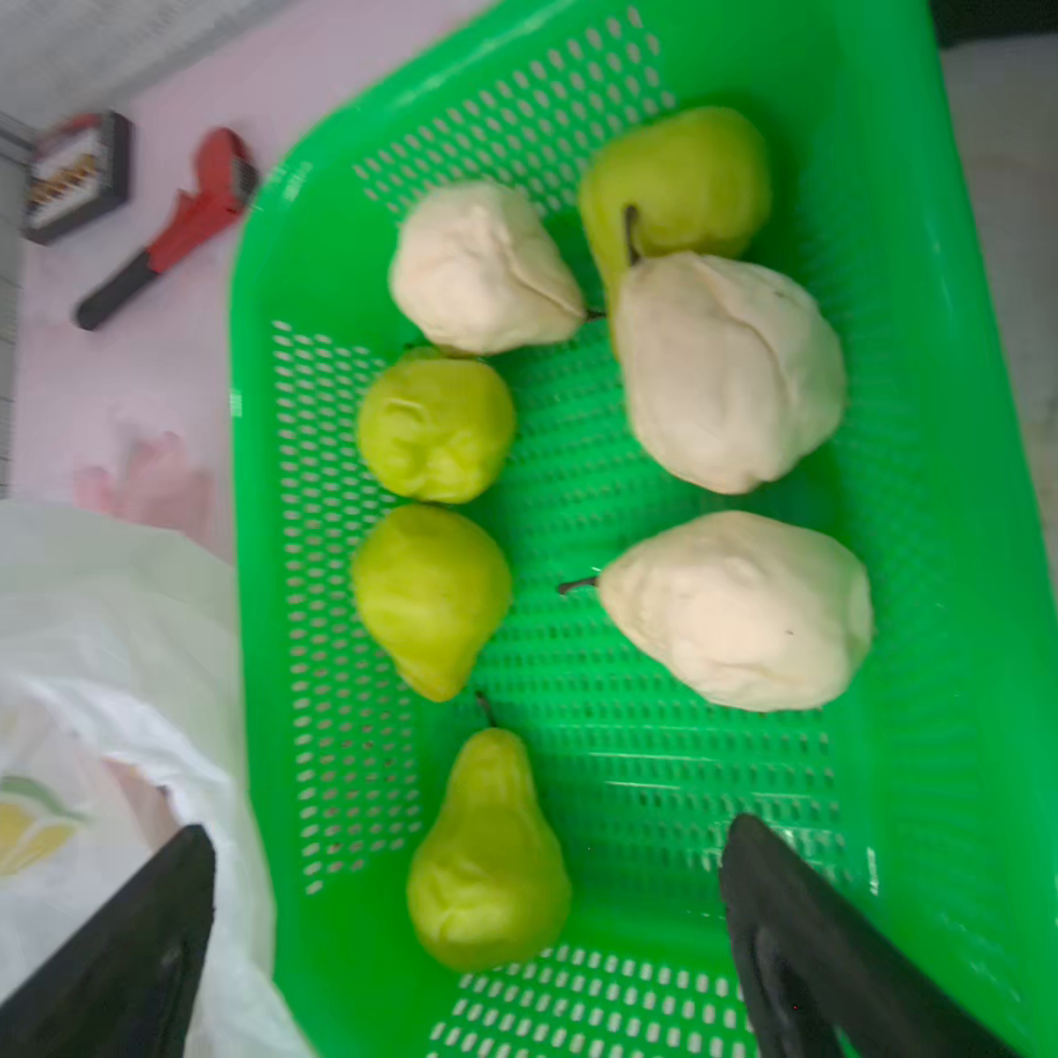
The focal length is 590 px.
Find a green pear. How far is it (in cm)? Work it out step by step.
Position in the image: (488, 875)
Endpoints: (410, 871), (553, 832)
Size in pixels = sqrt((553 - 410)**2 + (871 - 832)**2) = 148 px
Physical size ~ 6.2 cm
Depth = focal length * physical size / size in pixels = 590 * 6.2 / 148 = 24.7 cm
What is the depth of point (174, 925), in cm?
8.3
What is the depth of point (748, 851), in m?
0.09
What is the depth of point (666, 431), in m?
0.21
